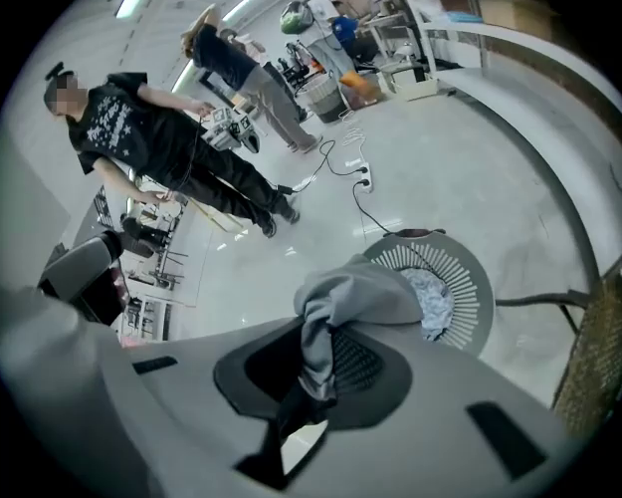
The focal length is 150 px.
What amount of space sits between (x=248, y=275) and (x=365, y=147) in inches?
50.68

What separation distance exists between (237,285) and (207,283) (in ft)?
2.39

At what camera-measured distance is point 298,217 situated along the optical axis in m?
1.02

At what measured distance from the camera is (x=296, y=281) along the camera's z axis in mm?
854

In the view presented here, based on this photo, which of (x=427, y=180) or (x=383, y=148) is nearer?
(x=427, y=180)

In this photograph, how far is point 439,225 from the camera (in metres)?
0.52

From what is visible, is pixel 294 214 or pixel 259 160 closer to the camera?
pixel 294 214

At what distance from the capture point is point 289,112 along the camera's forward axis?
3.153ft

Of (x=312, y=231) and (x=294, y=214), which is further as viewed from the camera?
(x=294, y=214)

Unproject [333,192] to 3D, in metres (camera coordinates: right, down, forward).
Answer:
(0.144, -0.356, 0.906)

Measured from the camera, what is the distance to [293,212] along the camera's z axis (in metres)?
1.01

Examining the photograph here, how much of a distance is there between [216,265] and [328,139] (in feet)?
5.72

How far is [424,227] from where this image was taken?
1.809 feet

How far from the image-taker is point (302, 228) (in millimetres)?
960

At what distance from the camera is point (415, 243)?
35.4cm

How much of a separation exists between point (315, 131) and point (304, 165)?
1.800ft

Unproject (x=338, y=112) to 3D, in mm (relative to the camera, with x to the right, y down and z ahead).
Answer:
(266, -1355, 1158)

